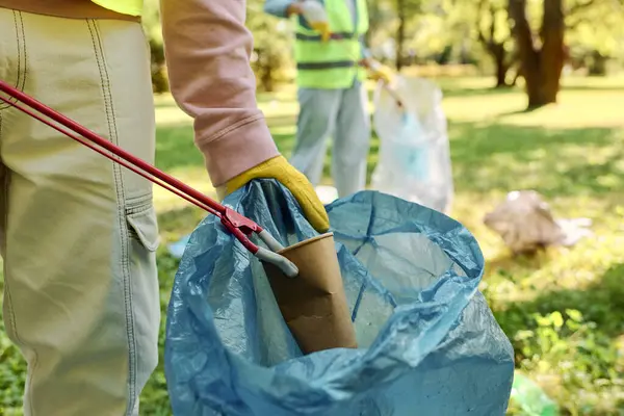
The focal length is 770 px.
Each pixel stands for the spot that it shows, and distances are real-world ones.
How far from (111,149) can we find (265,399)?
42cm

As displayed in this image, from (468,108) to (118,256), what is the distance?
40.8 feet

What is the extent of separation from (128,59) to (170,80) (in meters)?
0.09

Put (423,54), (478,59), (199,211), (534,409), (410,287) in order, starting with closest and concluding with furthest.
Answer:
(410,287) < (534,409) < (199,211) < (478,59) < (423,54)

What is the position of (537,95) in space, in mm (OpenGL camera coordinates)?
(3787, 1898, -12984)

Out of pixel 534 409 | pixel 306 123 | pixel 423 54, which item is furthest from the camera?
pixel 423 54

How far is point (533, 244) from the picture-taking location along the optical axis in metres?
3.51

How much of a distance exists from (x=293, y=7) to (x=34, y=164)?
270 cm

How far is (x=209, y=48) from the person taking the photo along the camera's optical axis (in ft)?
3.99

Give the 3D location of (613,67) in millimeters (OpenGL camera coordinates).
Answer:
(12262, 5739, -31438)

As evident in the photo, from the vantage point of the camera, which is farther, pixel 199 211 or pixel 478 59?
pixel 478 59

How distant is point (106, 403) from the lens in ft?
3.99

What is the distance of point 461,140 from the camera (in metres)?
8.19

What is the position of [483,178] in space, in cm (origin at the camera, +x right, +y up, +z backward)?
(123, 21, -554)

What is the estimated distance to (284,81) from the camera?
22.7 m

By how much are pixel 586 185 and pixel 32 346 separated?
4.54m

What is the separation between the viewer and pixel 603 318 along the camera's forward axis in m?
2.77

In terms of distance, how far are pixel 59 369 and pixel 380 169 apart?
3052 mm

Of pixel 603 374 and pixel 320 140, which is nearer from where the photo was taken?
pixel 603 374

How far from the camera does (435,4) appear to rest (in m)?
26.6

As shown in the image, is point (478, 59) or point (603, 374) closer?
point (603, 374)

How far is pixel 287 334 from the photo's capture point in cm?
122

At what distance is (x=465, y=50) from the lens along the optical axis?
4103 centimetres
